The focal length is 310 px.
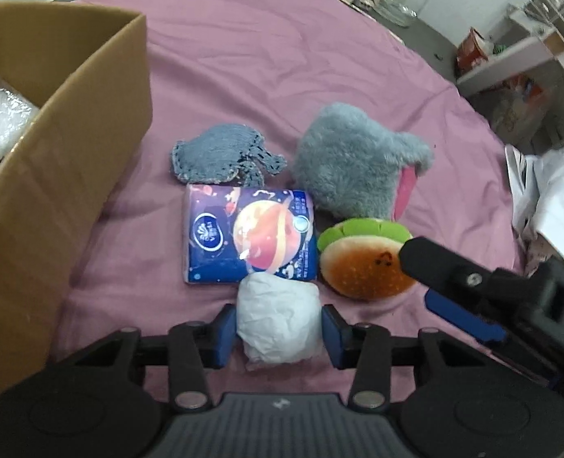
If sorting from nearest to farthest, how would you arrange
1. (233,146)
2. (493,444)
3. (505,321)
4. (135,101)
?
(493,444), (505,321), (135,101), (233,146)

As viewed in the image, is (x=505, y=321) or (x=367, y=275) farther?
(x=367, y=275)

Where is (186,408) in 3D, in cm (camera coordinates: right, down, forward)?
(-2.1, 3.9, 5.6)

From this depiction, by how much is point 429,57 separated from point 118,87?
2.175ft

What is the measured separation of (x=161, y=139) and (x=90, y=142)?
0.280ft

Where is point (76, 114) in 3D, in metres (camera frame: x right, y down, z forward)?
(-0.074, -0.042, 0.086)

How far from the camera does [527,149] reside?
655 mm

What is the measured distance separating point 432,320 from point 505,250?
0.166 m

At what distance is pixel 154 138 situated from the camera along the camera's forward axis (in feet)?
0.606

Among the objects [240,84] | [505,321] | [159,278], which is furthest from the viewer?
[240,84]

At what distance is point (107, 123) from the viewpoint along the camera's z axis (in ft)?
0.366

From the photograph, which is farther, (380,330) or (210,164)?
(210,164)

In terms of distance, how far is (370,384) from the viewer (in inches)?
2.54

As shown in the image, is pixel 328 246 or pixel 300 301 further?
pixel 328 246

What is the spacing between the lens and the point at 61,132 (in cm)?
8.1

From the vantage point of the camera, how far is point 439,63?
21.32 inches

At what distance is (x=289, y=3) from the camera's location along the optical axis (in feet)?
1.053

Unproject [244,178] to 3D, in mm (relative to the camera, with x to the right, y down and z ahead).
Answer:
(-21, -29, 173)

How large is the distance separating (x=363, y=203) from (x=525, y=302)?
0.102m

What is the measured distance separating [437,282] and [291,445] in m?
0.094

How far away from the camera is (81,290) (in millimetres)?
133

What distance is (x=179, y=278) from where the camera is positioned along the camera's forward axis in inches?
6.13

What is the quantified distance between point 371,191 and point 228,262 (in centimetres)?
8.4
